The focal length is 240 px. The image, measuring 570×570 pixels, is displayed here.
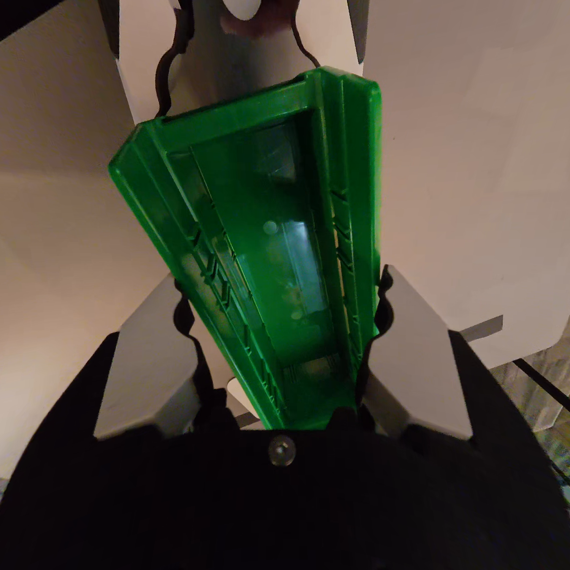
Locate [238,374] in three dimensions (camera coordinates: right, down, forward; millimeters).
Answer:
(-33, 63, 168)

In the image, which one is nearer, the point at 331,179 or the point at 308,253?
the point at 331,179

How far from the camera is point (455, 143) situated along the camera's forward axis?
0.273 m

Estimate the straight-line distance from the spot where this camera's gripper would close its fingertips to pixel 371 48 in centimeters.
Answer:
22.4

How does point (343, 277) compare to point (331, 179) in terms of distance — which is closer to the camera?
point (331, 179)

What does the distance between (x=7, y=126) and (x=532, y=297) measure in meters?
0.748

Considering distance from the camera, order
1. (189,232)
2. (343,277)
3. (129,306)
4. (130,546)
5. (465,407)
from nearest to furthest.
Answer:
(130,546) → (465,407) → (189,232) → (343,277) → (129,306)

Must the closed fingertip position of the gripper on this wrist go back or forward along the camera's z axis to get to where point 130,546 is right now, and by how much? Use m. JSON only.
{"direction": "back", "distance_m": 0.115}

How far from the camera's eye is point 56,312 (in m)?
0.315

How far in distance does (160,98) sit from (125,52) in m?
0.022

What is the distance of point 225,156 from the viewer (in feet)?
0.535

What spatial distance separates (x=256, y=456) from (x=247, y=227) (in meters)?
0.172

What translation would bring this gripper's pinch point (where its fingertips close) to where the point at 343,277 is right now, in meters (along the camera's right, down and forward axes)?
(0.043, 0.009, 0.024)

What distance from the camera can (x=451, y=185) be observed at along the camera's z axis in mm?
299

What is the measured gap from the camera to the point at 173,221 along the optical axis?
0.393 ft

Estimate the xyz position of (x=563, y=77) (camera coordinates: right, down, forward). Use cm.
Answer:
(29.2, -21.8, 25.1)

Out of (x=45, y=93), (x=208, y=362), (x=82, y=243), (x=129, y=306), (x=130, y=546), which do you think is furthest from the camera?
(x=208, y=362)

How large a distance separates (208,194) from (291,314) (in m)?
0.148

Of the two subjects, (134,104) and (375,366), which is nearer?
(375,366)

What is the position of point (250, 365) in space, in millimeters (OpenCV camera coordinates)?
(-28, 64, 190)

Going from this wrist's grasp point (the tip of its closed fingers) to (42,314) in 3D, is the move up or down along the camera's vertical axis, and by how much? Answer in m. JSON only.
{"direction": "down", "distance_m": 0.053}

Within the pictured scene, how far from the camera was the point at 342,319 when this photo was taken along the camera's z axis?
0.224m

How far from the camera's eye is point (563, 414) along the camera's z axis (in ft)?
9.080

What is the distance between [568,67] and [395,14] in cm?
20.2

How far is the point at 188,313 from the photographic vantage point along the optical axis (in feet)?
0.342

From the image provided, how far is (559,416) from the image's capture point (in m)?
2.825

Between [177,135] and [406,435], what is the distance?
157mm
